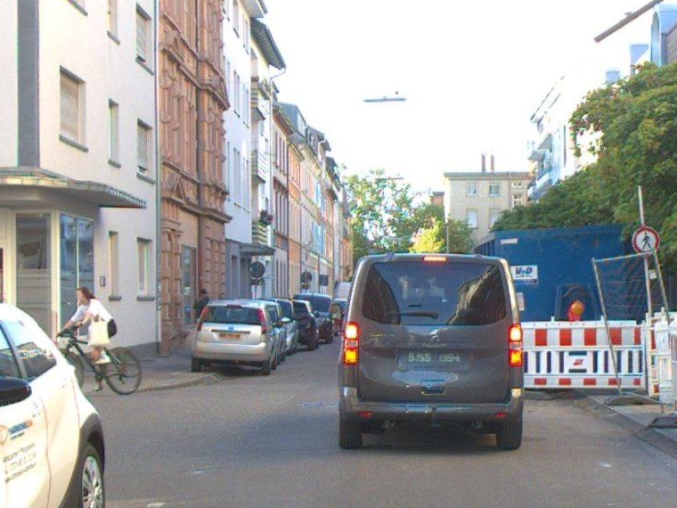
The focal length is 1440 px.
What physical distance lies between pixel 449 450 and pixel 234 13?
45061 mm

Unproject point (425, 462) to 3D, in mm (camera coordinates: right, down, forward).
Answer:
(813, 1846, 13351)

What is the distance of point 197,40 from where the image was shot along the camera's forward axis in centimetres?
4595

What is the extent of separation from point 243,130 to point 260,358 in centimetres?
3077

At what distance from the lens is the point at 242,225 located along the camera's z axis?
58.5m

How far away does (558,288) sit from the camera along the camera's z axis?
23.6 meters

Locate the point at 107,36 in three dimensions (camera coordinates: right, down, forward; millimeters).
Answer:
(-5077, -4561, 32395)

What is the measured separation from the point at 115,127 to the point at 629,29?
4659cm

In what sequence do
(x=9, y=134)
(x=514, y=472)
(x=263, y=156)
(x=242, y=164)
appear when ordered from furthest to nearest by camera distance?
(x=263, y=156), (x=242, y=164), (x=9, y=134), (x=514, y=472)

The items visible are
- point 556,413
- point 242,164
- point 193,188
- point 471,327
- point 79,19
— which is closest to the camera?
point 471,327

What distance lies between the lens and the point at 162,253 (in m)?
38.6

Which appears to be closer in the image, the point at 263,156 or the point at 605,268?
the point at 605,268

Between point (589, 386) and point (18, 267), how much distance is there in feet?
38.3

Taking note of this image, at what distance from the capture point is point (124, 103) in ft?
112

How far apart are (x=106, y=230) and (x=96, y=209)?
102cm

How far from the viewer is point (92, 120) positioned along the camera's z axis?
30.8 meters

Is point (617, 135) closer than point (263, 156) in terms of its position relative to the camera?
Yes

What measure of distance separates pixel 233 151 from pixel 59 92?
1094 inches

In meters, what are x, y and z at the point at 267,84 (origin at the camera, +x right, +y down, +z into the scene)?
(-3.43, -7.96, 71.45)

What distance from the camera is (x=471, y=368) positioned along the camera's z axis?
13819 mm

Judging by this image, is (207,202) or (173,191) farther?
(207,202)

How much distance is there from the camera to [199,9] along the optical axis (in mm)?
46140

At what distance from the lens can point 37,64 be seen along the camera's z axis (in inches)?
1042
